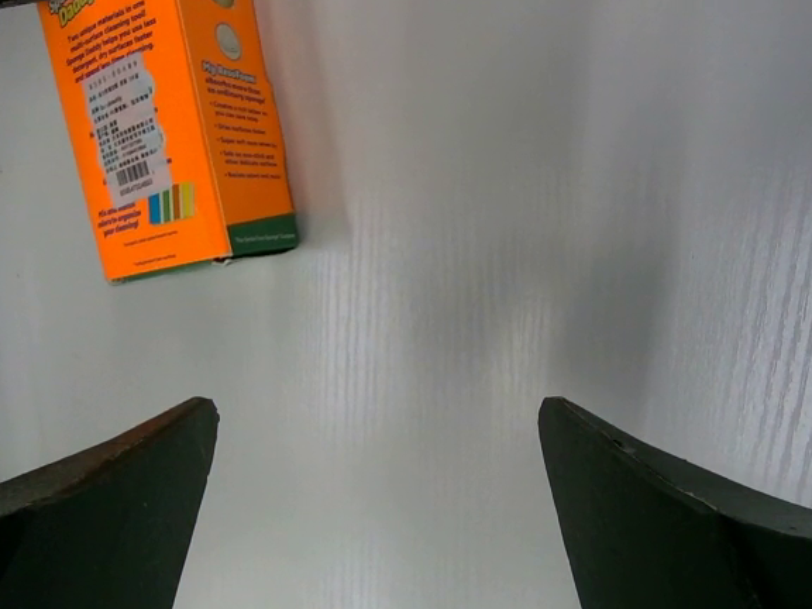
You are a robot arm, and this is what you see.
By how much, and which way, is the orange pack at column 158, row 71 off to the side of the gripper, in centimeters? 7.9 left
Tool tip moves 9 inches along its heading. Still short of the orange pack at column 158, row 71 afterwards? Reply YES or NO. NO
